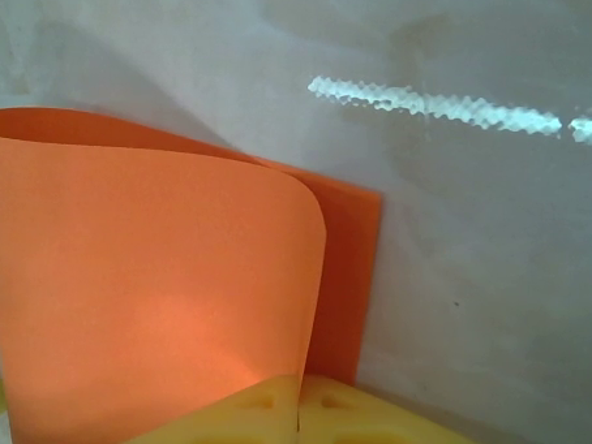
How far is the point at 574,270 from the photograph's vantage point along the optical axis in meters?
0.07

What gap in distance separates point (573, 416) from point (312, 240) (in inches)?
1.76

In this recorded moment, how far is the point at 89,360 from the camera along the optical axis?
0.404 ft

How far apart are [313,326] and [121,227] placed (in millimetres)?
46

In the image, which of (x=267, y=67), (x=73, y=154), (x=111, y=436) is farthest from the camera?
(x=111, y=436)

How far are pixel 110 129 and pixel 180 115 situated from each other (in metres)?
0.02

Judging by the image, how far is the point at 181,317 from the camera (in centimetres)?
10.5

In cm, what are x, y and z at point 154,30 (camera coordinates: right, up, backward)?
(-2.6, 3.6, -9.5)

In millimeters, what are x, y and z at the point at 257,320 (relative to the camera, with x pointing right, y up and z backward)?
(-7, -18, -96)

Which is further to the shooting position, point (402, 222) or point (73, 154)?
point (73, 154)

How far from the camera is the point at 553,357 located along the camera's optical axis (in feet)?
0.23

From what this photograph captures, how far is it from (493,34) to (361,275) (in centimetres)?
4.0

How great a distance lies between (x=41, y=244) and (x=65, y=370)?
0.111 feet

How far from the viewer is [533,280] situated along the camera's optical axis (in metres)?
0.07

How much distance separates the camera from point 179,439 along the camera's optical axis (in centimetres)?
6.9

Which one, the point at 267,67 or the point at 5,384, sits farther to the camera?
the point at 5,384

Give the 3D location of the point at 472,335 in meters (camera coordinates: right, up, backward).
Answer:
(0.026, -0.016, -0.075)

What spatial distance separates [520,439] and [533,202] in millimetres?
35

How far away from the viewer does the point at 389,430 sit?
0.232 ft

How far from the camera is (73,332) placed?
123mm

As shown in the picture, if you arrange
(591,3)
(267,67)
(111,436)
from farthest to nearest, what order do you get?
(111,436) → (267,67) → (591,3)

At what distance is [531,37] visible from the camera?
0.06 meters

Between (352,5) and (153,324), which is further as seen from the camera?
(153,324)
